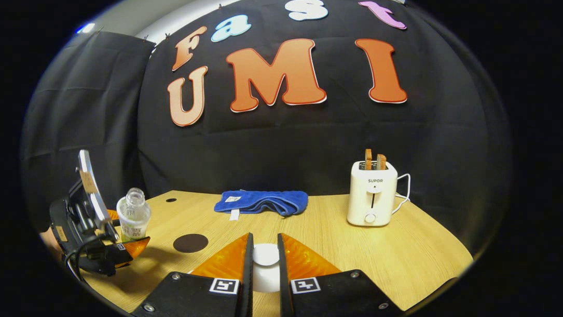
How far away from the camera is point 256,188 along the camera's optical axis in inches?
25.06

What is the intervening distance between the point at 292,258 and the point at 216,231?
1.191 feet

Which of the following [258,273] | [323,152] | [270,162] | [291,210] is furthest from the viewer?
[270,162]

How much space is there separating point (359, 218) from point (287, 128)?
37.9 centimetres

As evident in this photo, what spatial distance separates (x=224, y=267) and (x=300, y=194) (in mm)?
508

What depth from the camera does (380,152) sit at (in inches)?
18.58

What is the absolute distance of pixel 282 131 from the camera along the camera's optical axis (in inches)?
21.83

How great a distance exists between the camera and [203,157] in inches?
25.73

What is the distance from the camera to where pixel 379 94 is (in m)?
0.420

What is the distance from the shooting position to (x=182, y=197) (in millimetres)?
659

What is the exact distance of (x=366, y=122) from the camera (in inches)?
18.26

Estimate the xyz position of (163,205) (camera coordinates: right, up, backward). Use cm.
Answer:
(-50.5, -22.8, -55.4)

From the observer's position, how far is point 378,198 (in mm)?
310

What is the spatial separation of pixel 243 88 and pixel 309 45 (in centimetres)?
30.7

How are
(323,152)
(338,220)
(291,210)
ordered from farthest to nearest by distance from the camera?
(323,152), (291,210), (338,220)

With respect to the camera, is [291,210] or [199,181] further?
[199,181]

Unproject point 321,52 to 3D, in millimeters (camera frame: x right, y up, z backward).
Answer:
(151, 411, -446)

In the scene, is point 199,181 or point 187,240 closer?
point 187,240

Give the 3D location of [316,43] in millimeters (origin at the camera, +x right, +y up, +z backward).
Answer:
(139, 460, -446)

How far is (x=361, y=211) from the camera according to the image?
33.6cm

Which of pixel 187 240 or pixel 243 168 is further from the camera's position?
pixel 243 168

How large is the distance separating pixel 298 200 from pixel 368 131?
0.337m

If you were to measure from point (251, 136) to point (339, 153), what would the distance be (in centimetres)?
31.3
